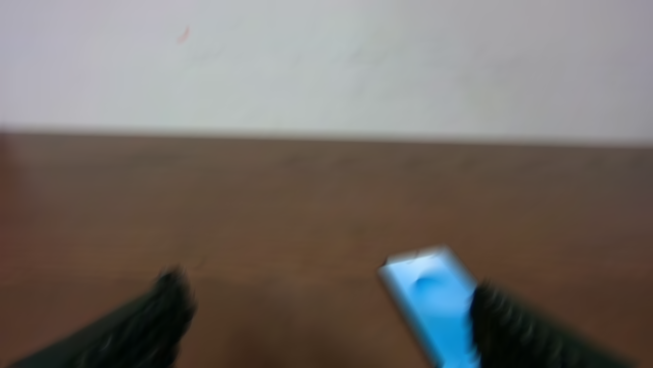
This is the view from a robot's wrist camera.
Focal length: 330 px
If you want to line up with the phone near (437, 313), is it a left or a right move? Right!
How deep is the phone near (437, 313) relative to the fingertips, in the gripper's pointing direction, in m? 0.137 m in the pointing direction.
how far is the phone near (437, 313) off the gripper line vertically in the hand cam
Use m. I'd say 0.154 m down.
